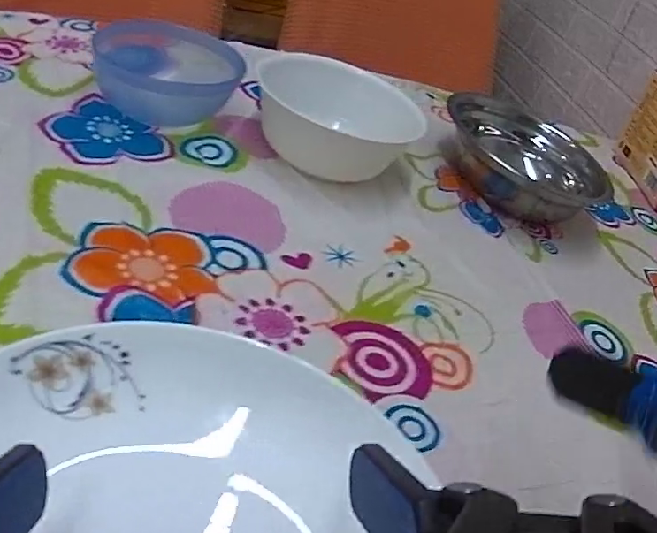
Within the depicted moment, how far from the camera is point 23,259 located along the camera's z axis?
27.2cm

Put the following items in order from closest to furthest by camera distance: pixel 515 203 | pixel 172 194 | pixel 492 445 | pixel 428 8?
1. pixel 492 445
2. pixel 172 194
3. pixel 515 203
4. pixel 428 8

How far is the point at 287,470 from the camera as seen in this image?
21.8 cm

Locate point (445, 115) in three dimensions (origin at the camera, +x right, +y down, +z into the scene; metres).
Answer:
(0.106, -0.134, 0.573)

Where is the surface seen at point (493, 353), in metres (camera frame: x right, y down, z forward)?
(0.088, 0.044, 0.338)

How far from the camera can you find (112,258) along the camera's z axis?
0.962 ft

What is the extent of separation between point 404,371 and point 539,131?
0.295 metres

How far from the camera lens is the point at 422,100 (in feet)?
1.922

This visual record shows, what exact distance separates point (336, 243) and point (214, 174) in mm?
81

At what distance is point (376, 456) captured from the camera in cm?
13.9

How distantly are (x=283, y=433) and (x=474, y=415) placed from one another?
0.114 m

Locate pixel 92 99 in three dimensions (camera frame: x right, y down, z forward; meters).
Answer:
(-0.148, -0.109, 0.394)

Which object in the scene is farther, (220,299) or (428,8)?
(428,8)

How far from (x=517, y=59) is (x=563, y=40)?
140mm

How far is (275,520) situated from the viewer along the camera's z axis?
0.211 metres

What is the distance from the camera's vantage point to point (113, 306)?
0.891 ft

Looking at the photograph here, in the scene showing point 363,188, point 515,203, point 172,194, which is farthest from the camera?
point 515,203

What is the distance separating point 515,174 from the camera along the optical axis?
43.0 cm

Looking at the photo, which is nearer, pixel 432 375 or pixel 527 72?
pixel 432 375

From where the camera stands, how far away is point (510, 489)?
0.269 metres

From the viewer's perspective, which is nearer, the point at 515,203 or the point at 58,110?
the point at 58,110

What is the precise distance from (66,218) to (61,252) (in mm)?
27

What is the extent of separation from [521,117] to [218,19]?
20.67 inches
